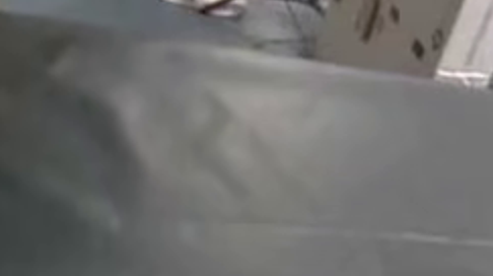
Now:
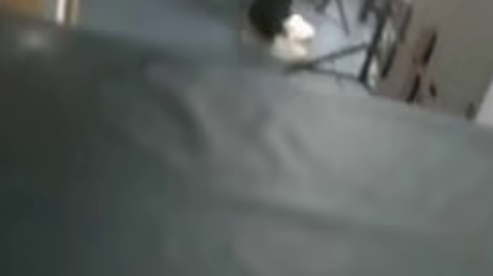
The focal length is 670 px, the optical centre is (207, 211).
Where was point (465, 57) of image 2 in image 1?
out of view
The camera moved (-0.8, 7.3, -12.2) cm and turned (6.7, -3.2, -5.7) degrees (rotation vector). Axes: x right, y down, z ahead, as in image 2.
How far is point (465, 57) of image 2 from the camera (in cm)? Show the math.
Same point in image 1: out of view, so can't triangulate
Estimated depth ≈ 147.5 cm
